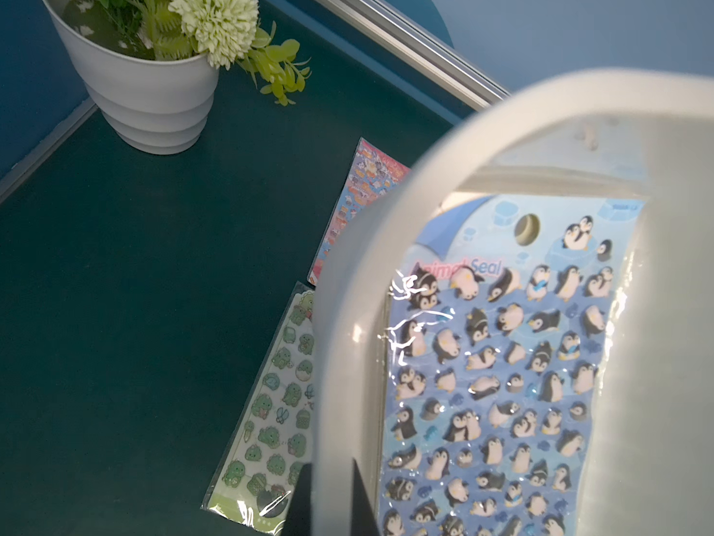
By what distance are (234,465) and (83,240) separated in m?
0.22

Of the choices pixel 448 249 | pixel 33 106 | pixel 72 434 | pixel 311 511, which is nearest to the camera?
pixel 311 511

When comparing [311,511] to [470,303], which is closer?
[311,511]

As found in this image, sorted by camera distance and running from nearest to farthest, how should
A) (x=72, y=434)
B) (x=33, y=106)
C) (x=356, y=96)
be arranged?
(x=72, y=434) < (x=33, y=106) < (x=356, y=96)

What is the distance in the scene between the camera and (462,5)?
44.1cm

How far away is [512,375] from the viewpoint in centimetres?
13.2

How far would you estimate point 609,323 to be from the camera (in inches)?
5.91

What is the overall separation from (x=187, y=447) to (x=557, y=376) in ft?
0.85

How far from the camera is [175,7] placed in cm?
20.3

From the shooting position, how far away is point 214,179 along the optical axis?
33.2 centimetres

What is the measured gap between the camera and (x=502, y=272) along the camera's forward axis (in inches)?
4.65

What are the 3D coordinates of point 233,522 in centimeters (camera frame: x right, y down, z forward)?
(-9.8, 18.6, 24.1)

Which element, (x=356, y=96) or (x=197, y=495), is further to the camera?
(x=356, y=96)

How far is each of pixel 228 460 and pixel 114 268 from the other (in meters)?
0.18

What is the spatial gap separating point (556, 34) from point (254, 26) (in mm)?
396

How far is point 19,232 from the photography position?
0.803 ft

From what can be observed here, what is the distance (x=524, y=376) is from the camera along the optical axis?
13.5 centimetres

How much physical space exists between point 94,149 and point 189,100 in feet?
0.37

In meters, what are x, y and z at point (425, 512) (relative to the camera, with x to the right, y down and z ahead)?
(0.025, 0.087, 0.125)

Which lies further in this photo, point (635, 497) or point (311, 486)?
point (635, 497)

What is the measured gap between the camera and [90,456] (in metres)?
0.22

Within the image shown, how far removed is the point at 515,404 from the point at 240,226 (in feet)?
0.92

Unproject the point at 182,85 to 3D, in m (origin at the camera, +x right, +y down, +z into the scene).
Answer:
(-0.140, -0.136, 0.250)
